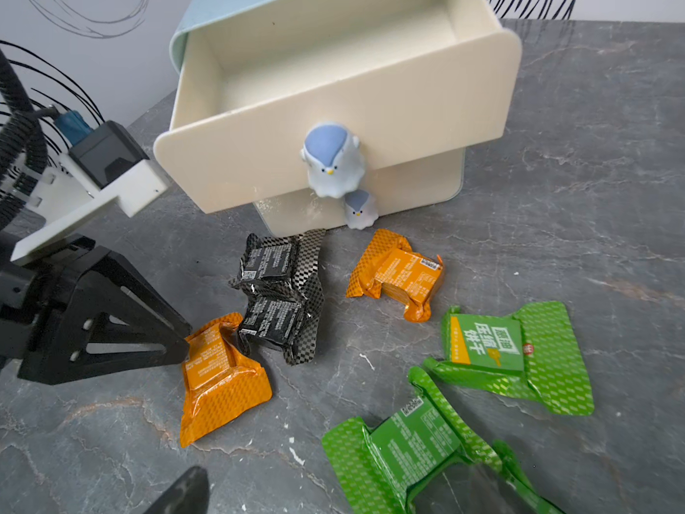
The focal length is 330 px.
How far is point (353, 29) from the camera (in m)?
0.211
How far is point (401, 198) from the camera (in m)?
0.282
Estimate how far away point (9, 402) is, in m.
0.298
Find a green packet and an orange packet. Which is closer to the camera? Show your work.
Green packet: at (513, 355), depth ≈ 19.5 cm
Orange packet: at (396, 271), depth ≈ 24.5 cm
Depths: 19.5 < 24.5
Closer to the camera: green packet
